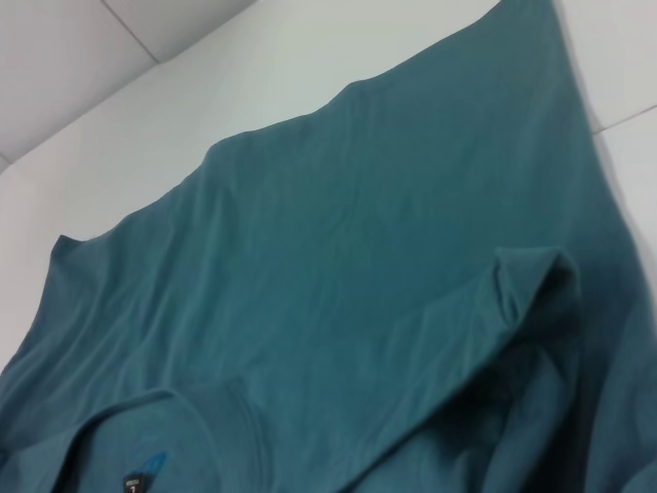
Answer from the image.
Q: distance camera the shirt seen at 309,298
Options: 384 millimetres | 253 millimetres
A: 384 millimetres
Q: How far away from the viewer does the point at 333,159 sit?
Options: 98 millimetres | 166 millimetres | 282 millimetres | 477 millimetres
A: 477 millimetres
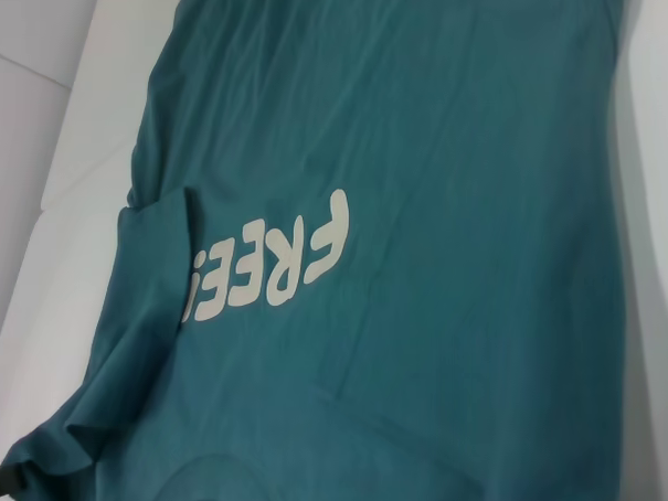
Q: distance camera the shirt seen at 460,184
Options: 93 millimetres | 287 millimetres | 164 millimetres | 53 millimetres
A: 287 millimetres
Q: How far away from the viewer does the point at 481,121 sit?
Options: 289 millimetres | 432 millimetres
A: 289 millimetres
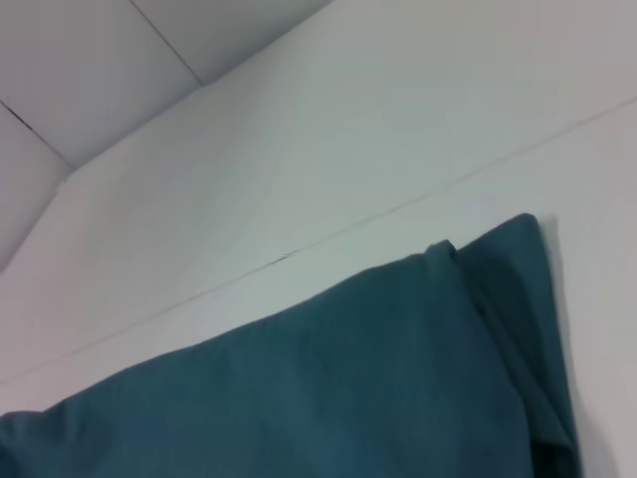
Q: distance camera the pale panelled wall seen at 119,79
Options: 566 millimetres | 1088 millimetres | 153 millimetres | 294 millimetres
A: 1088 millimetres
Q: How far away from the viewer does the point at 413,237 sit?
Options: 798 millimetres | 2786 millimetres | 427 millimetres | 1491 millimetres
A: 427 millimetres
